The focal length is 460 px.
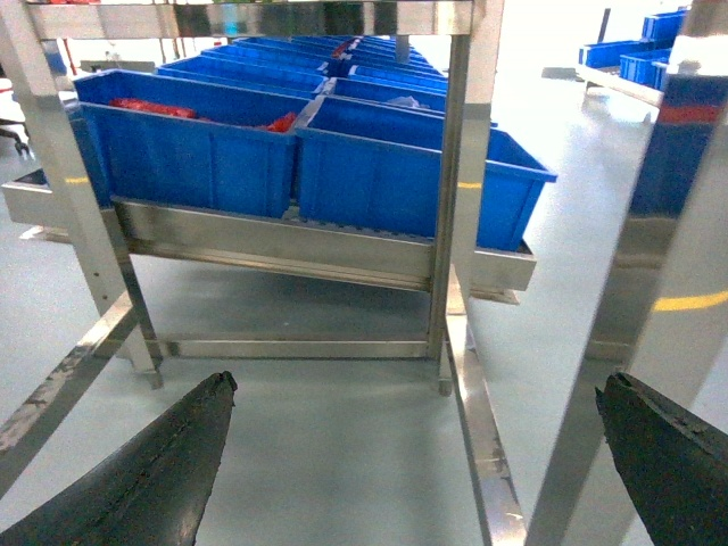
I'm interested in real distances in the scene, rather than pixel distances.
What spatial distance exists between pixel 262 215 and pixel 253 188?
56 mm

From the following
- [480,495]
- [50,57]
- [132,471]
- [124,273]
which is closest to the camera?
[132,471]

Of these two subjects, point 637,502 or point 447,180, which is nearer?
point 637,502

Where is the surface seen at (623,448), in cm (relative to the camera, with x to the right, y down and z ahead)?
(5.0, 3.3, 9.0)

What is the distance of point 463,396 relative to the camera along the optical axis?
0.625m

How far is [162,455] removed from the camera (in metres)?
0.077

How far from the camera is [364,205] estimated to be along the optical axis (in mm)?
873

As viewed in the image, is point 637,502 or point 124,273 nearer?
point 637,502

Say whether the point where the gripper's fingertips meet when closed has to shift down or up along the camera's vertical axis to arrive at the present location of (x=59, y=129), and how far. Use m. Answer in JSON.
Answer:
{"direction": "up", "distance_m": 0.243}

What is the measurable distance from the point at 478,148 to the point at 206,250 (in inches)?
21.05

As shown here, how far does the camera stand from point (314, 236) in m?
0.848

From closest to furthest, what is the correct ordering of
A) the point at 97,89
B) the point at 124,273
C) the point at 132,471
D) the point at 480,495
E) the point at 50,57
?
the point at 132,471, the point at 480,495, the point at 50,57, the point at 124,273, the point at 97,89

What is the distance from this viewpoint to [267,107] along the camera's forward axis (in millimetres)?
1078

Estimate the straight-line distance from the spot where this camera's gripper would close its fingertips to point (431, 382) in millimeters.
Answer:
854

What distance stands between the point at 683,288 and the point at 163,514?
0.619 ft

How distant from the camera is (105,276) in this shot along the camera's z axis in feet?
2.518

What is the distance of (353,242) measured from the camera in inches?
33.68

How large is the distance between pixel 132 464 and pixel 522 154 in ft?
3.395

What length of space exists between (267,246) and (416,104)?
2.745 ft

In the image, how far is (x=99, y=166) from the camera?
0.705 m

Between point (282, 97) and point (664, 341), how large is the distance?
1044 millimetres

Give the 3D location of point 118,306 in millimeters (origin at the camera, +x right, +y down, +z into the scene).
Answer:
(-436, 40, 790)

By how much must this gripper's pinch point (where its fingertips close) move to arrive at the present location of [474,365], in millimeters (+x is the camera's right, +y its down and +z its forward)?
(147, 100, 581)

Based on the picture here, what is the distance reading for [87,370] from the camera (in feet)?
2.219

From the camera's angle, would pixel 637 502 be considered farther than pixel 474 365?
No

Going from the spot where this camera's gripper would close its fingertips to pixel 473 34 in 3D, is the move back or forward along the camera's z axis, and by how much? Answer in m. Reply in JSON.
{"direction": "forward", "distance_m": 0.479}

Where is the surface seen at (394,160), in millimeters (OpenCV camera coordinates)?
(43, -221, 820)
